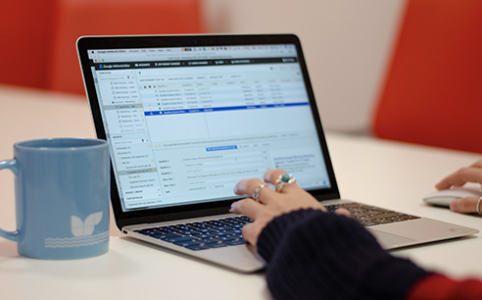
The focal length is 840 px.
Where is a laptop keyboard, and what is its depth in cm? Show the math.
Pixel: (234, 226)
Edges: (134, 230), (418, 217)
Span in pixels = √((418 − 134)² + (230 − 217)²) = 284 px
Actual span ≈ 25.1 cm
Depth = focal length × actual span / span in pixels = 840 × 25.1 / 284 = 74.2 cm
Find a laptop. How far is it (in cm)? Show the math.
Pixel: (216, 140)
Edges: (83, 75), (477, 231)
Span in pixels = √((477 − 83)² + (231 − 75)²) = 424 px
Actual span ≈ 41.2 cm
Depth = focal length × actual span / span in pixels = 840 × 41.2 / 424 = 81.6 cm
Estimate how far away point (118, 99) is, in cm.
78.7
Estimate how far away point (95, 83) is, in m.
0.781
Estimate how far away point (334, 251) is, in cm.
61.7
